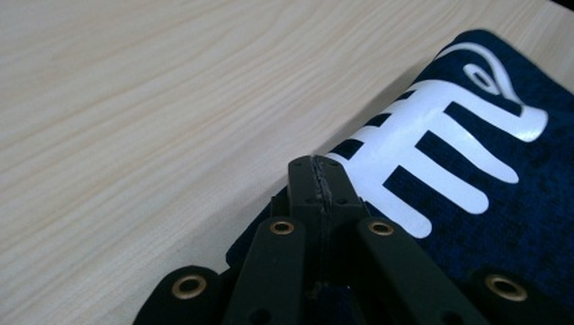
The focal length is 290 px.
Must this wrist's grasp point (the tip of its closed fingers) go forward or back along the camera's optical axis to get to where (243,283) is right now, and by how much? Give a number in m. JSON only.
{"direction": "back", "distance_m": 0.059}

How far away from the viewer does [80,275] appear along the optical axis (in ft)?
0.41

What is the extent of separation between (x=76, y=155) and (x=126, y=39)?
96 millimetres

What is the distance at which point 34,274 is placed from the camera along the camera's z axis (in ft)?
0.40

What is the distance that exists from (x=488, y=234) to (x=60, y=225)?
7.13 inches

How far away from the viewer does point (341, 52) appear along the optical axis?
0.22 meters

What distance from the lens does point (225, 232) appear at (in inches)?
5.58

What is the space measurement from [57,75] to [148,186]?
0.332 ft

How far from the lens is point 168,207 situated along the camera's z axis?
0.474 feet

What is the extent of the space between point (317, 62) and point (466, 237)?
15.3 centimetres

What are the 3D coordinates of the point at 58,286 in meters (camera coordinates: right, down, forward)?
(-0.095, 0.052, 0.122)

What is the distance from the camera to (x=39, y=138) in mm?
155

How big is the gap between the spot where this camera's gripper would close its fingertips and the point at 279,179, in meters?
0.05

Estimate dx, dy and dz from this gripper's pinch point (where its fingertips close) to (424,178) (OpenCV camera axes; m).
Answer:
(0.045, -0.001, 0.003)

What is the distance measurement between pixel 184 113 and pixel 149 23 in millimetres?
91

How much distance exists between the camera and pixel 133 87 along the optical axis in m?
0.18

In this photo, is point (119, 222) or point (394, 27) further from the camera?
point (394, 27)

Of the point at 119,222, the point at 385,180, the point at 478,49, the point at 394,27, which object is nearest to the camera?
the point at 385,180

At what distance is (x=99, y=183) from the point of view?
146 millimetres

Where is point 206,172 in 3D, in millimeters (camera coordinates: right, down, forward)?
(-43, 5, 157)

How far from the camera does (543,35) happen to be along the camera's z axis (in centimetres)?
27.5

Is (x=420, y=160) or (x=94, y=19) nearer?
(x=420, y=160)

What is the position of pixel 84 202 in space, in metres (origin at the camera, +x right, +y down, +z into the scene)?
(-0.098, 0.019, 0.141)

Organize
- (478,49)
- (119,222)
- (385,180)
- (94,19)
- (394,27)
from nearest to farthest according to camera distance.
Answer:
(385,180) < (119,222) < (478,49) < (94,19) < (394,27)

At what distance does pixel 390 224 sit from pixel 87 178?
14.6 cm

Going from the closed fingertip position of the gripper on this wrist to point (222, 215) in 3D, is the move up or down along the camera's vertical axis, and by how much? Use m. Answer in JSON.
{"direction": "down", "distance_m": 0.019}

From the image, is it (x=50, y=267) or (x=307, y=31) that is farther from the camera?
(x=307, y=31)
